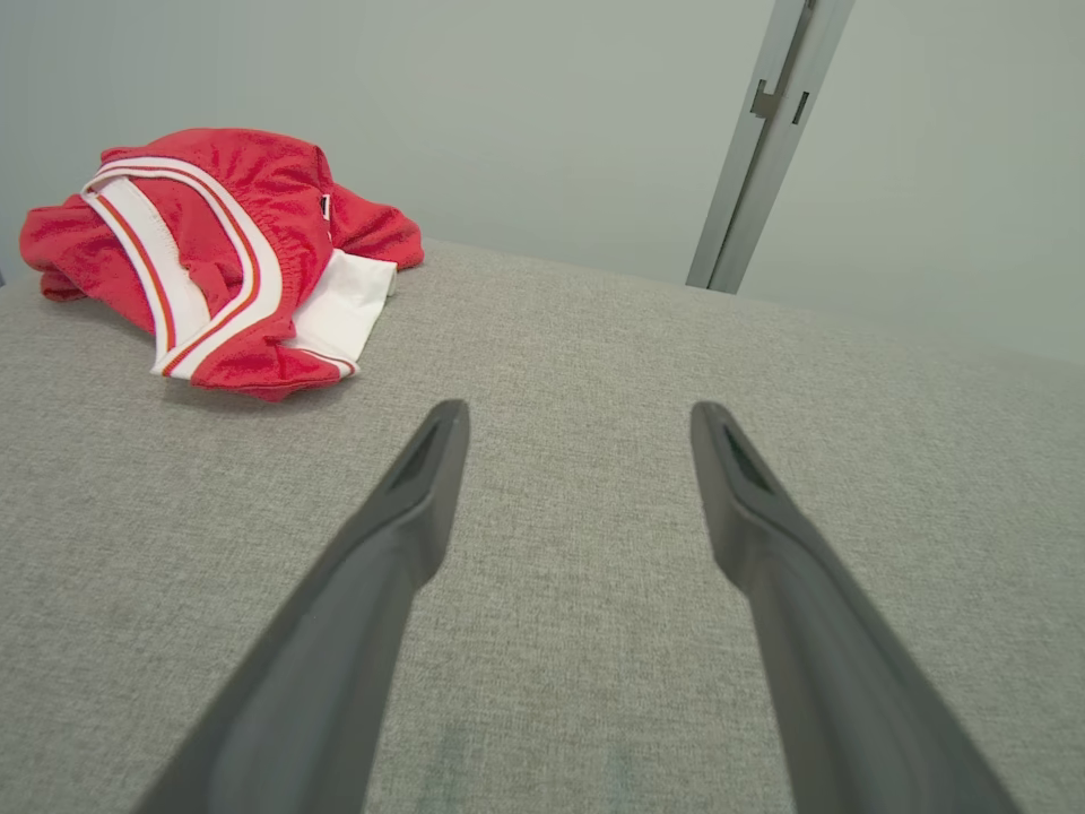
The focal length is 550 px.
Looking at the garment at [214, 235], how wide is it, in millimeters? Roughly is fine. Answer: About 171 mm
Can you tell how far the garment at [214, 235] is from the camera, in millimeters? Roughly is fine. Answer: About 289 mm
